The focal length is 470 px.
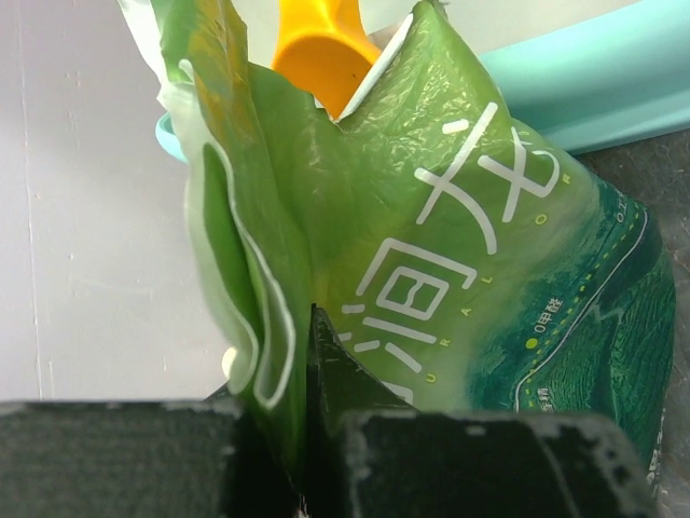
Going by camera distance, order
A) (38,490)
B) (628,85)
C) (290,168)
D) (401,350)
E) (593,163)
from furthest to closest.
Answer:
(593,163) → (628,85) → (401,350) → (290,168) → (38,490)

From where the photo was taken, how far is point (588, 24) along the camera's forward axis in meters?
0.182

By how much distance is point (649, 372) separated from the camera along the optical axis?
0.211m

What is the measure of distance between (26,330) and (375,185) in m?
0.481

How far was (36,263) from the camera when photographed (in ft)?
1.585

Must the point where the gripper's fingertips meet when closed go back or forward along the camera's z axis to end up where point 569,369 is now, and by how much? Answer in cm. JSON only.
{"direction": "forward", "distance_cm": 4.0}

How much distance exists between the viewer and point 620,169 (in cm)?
28.8

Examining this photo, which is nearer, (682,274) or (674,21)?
(674,21)

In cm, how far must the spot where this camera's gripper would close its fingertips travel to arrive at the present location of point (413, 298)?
3.5

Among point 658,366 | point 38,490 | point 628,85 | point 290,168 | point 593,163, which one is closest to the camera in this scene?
point 38,490

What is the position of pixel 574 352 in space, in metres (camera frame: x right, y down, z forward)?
(0.089, 0.036, 0.187)

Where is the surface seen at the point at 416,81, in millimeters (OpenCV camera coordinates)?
(21, -53, 141)

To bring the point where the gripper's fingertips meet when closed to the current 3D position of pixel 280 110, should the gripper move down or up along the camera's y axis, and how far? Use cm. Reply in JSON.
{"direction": "up", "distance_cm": 6.1}

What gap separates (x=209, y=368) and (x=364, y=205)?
1.660 ft

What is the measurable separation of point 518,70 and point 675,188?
5.40 inches

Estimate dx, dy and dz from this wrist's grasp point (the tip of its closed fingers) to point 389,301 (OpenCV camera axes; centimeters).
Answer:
(2.6, -0.5, 0.2)

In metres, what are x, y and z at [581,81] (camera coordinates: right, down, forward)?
(0.094, -0.071, 0.192)

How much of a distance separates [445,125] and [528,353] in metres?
0.093

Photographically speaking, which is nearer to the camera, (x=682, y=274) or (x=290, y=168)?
(x=290, y=168)

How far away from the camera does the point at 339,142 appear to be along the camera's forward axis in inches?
5.56

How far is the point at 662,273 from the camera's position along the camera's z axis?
0.202 meters

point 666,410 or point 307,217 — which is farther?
point 666,410

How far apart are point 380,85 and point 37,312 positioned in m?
0.488

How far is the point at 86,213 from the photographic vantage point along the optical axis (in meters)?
0.531

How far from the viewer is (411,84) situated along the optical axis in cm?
14.2

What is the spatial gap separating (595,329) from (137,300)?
50.2cm

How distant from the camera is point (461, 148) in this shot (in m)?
0.140
